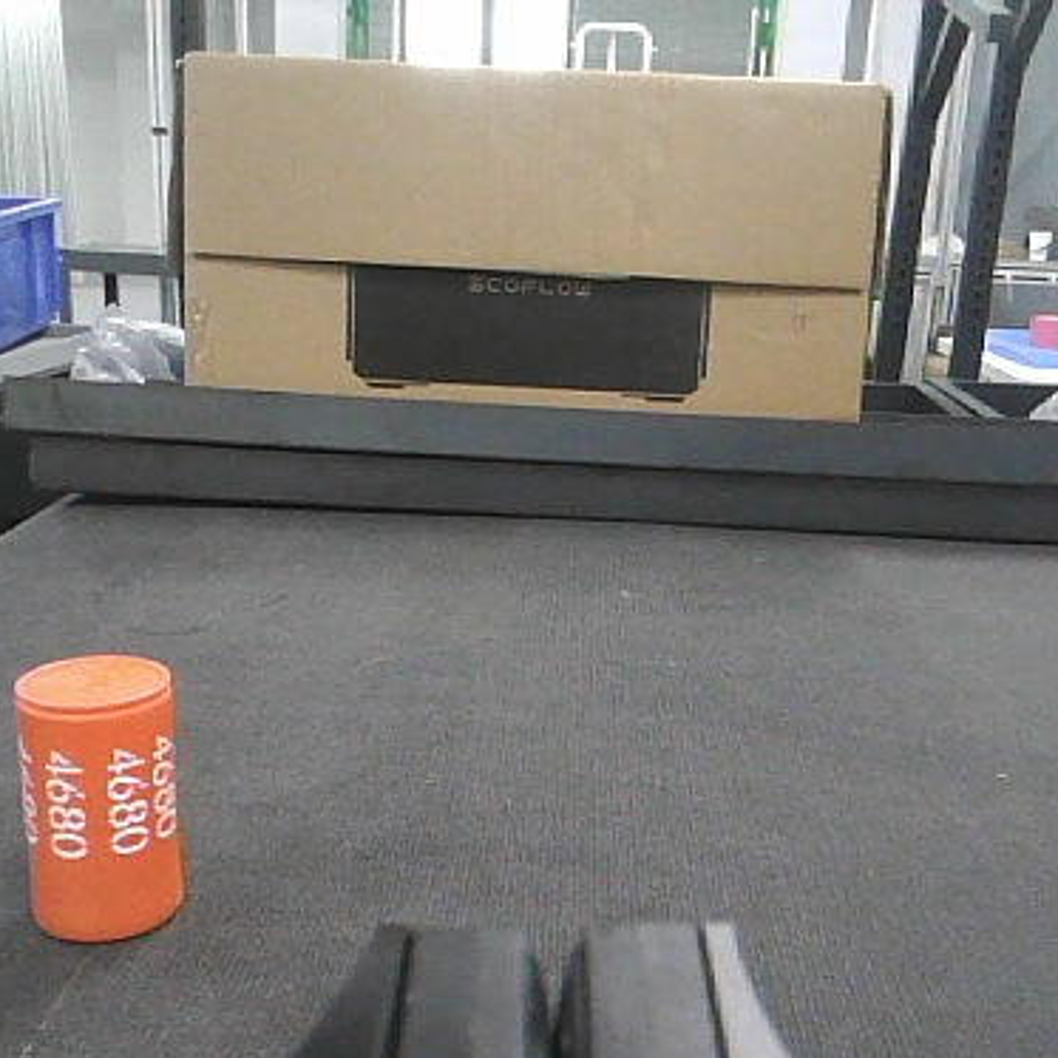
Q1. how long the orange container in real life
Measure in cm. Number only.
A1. 8.4

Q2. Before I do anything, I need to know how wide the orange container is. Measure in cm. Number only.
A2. 4.2

